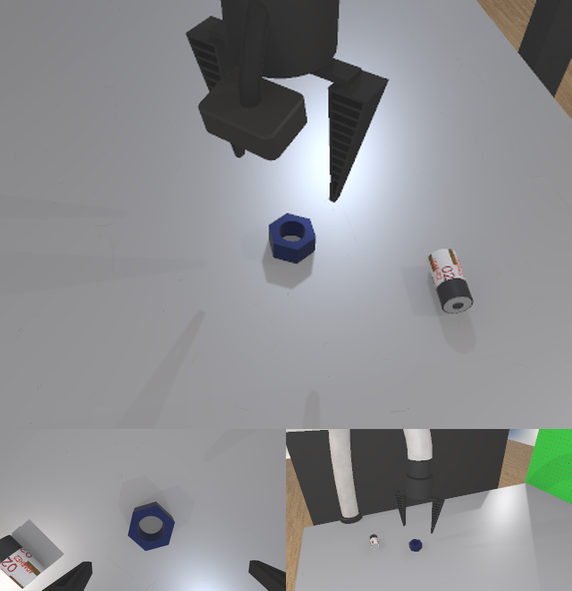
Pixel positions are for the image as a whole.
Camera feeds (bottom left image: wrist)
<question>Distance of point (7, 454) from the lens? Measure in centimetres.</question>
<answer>Around 17 cm.</answer>
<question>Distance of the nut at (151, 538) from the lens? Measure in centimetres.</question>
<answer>Around 17 cm.</answer>
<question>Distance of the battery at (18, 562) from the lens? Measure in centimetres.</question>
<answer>Around 17 cm.</answer>
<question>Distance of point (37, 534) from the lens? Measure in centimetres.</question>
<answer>Around 19 cm.</answer>
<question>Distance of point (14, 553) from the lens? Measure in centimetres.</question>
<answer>Around 17 cm.</answer>
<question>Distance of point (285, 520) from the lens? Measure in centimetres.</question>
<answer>Around 17 cm.</answer>
